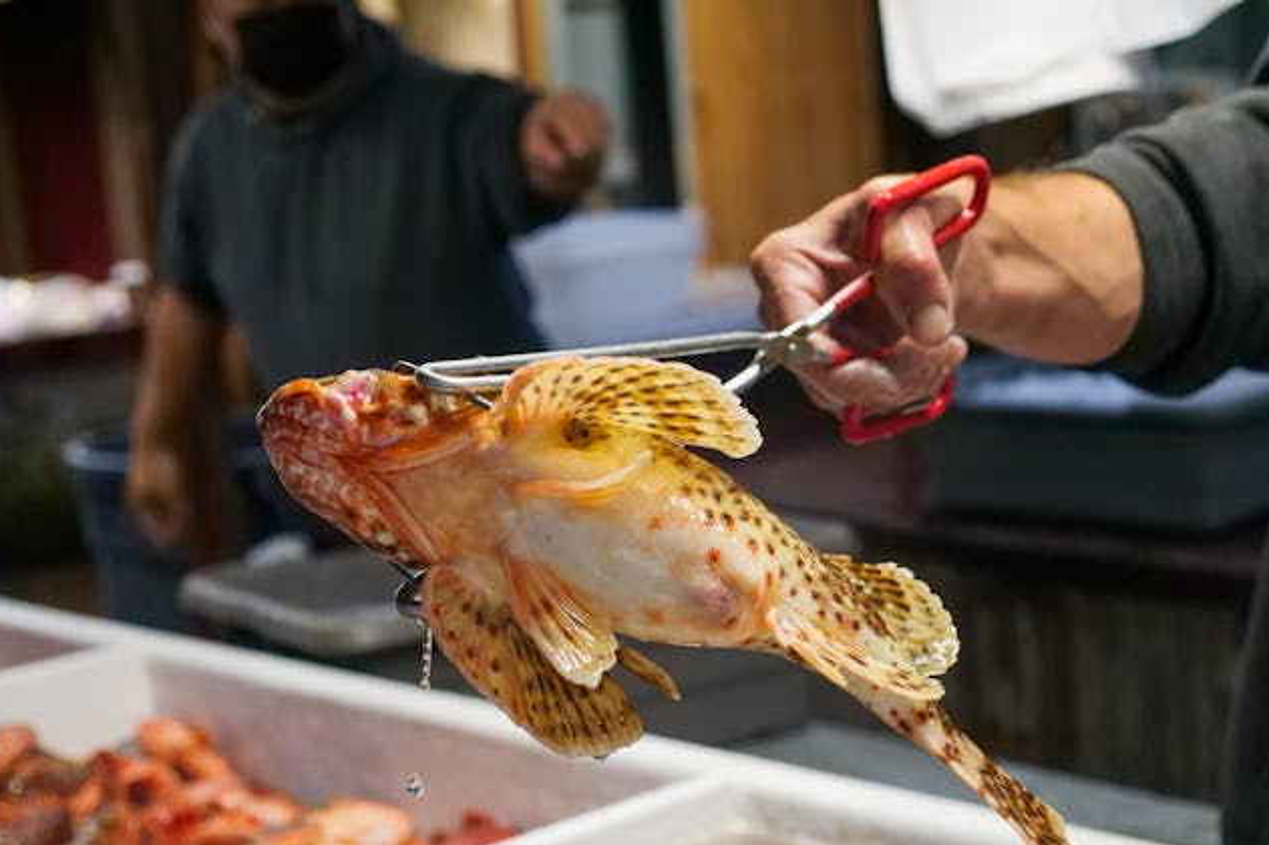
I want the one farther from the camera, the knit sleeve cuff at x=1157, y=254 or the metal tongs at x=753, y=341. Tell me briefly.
The knit sleeve cuff.
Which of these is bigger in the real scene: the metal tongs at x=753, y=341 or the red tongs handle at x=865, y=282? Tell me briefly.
It'd be the metal tongs.
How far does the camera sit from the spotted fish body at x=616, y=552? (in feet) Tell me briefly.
Looks like 3.5 feet.
